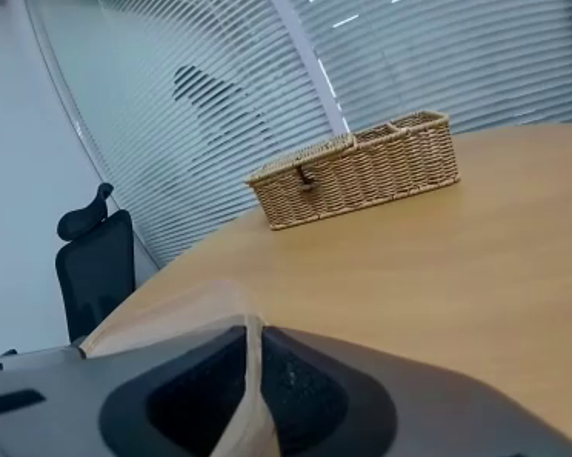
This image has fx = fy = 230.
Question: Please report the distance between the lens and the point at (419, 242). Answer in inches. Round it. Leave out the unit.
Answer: 9

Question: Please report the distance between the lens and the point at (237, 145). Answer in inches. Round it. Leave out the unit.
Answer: 27

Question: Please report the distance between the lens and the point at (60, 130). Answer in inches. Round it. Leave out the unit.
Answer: 31

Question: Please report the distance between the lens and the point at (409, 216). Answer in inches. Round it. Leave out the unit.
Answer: 11

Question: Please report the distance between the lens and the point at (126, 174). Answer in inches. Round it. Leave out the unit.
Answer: 36

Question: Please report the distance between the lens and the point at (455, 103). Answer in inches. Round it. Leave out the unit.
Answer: 18

